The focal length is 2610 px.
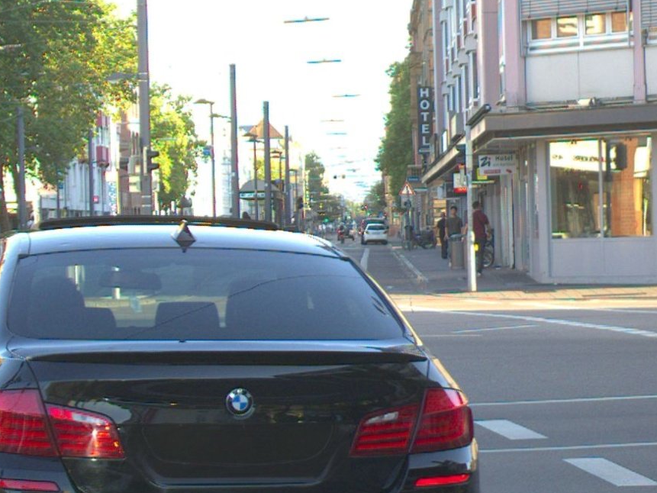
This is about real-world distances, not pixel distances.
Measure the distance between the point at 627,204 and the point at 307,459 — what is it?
4838 cm

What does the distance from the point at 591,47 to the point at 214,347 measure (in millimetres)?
48214

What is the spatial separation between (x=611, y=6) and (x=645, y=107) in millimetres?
2425

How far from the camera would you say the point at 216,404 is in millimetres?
7679

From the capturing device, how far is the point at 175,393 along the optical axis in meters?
7.62

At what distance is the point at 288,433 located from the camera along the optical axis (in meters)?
7.65

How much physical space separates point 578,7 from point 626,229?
4797 millimetres

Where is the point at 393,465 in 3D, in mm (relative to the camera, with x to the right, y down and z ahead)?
(193, 648, 7777)

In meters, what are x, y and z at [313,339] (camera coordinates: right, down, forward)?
(-0.05, 0.27, 7.71)

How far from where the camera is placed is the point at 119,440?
7.59 metres

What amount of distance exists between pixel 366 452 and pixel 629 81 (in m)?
47.5

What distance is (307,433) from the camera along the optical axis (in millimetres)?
7679

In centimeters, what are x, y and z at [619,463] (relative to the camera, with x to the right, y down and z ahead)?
(172, 127, 1544)

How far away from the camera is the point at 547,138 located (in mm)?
60430

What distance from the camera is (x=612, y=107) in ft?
178

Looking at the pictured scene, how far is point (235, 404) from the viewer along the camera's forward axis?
766 centimetres

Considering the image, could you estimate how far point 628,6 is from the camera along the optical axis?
54531 millimetres

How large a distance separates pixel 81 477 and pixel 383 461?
886 mm
